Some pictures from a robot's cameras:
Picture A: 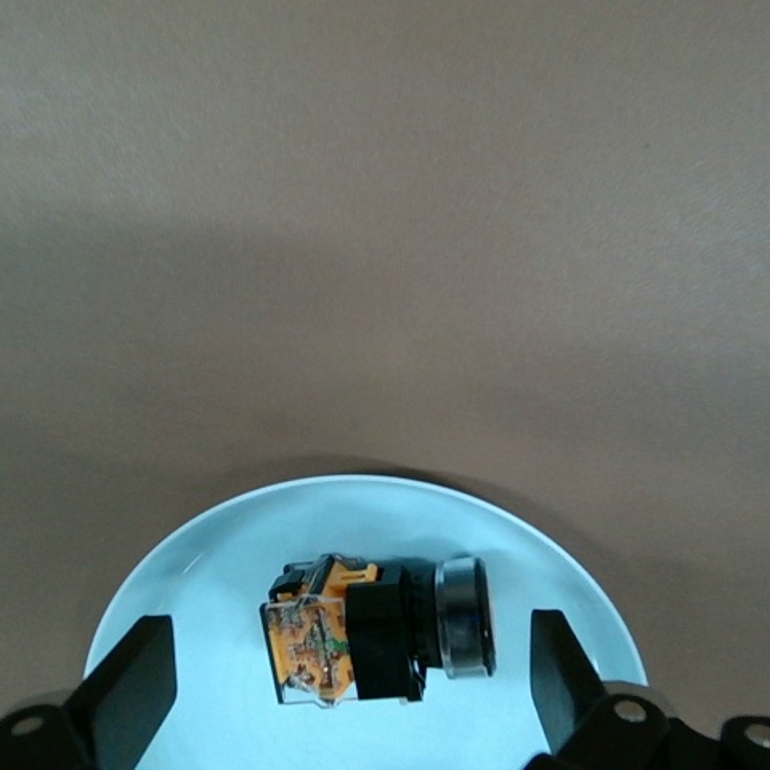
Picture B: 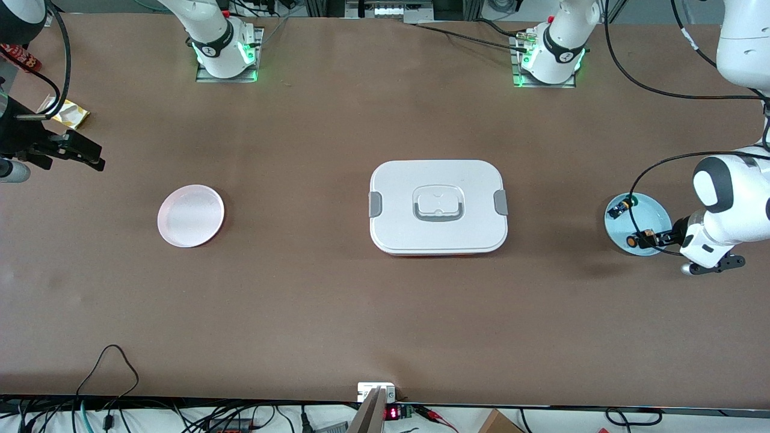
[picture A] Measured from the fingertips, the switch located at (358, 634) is 17mm away.
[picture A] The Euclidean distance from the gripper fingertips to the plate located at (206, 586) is 69mm.
